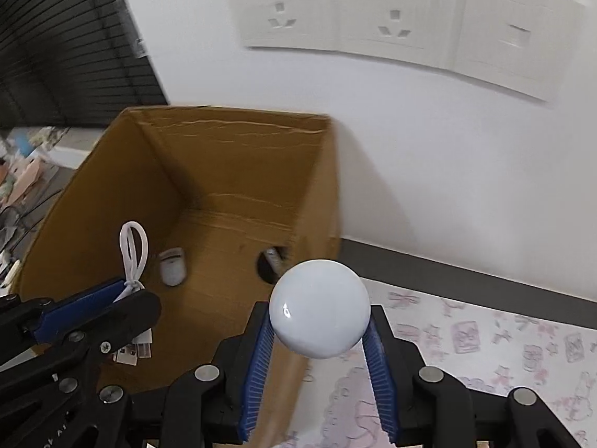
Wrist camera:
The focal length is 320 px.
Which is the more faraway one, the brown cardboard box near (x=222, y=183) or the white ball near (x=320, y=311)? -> The brown cardboard box.
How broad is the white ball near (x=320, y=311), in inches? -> 1.3 inches.
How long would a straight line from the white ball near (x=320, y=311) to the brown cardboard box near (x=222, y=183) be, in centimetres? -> 37.3 centimetres.
